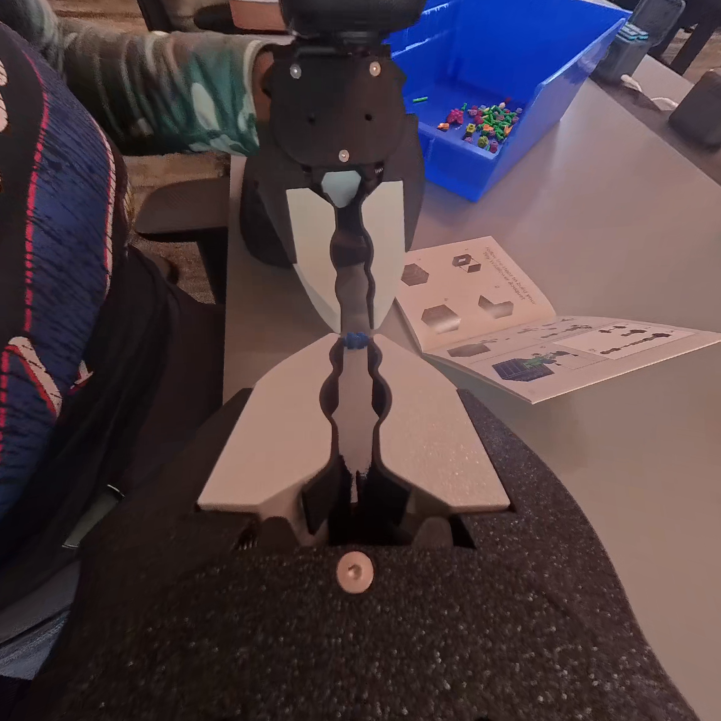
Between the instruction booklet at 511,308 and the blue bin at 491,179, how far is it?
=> Around 5.6in, point to point.
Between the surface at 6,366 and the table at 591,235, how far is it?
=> Around 16.8in, point to point.
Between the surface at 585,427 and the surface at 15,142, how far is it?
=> Around 12.9in, point to point.
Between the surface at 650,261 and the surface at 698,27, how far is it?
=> Around 93.9in, point to point.
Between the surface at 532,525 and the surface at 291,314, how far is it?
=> Around 8.1in, point to point.
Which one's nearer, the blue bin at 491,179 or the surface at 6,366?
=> Looks like the surface at 6,366.
